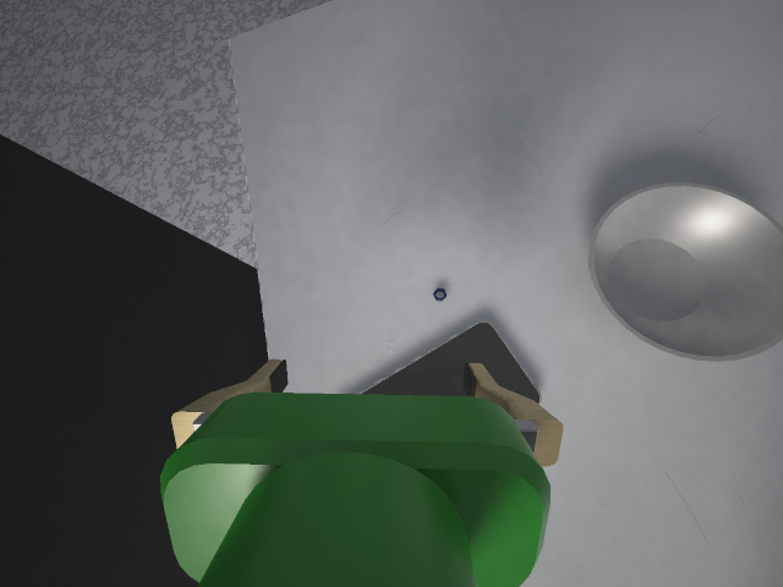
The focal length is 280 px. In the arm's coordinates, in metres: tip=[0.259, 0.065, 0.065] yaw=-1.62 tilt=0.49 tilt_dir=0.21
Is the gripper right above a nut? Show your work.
Nut: at (439, 290)
Going straight down, the gripper lands at: (394, 369)
Offset right in the picture ≈ 0.036 m
Offset up in the picture ≈ 0.064 m
Picture right, in the arm's axes = (cos(yaw), sin(yaw)) = (cos(-1.62), sin(-1.62)) = (-0.049, -0.999)
Picture up, in the arm's axes = (-sin(yaw), cos(yaw)) = (0.999, -0.049)
Move = offset right * picture right + offset up * picture up = 0.036 * (-0.049, -0.999) + 0.064 * (0.999, -0.049) = (0.062, -0.039) m
Goal = tip + move = (0.259, 0.065) + (0.062, -0.039) = (0.321, 0.026) m
Length of the move = sqrt(0.062^2 + (-0.039)^2) = 0.073 m
Lined up (within 0.02 m)? 0.073 >= 0.02, so no
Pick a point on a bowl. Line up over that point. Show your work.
Bowl: at (691, 270)
Going straight down, the gripper lands at: (394, 369)
Offset right in the picture ≈ 0.219 m
Offset up in the picture ≈ 0.076 m
Picture right, in the arm's axes = (cos(yaw), sin(yaw)) = (cos(-1.62), sin(-1.62)) = (-0.049, -0.999)
Picture up, in the arm's axes = (-sin(yaw), cos(yaw)) = (0.999, -0.049)
Move = offset right * picture right + offset up * picture up = 0.219 * (-0.049, -0.999) + 0.076 * (0.999, -0.049) = (0.065, -0.223) m
Goal = tip + move = (0.259, 0.065) + (0.065, -0.223) = (0.324, -0.158) m
Length of the move = sqrt(0.065^2 + (-0.223)^2) = 0.232 m
Lined up before moving (within 0.02 m)? 0.232 >= 0.02, so no
